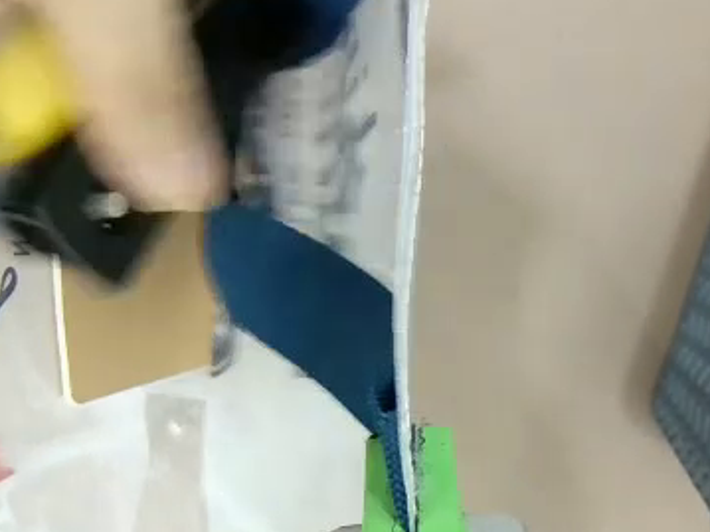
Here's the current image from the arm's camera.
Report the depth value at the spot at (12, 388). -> 39.2 cm
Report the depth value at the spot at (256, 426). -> 38.0 cm
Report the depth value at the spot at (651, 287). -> 35.0 cm
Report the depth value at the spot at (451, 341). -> 36.5 cm
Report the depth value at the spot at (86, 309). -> 23.4 cm
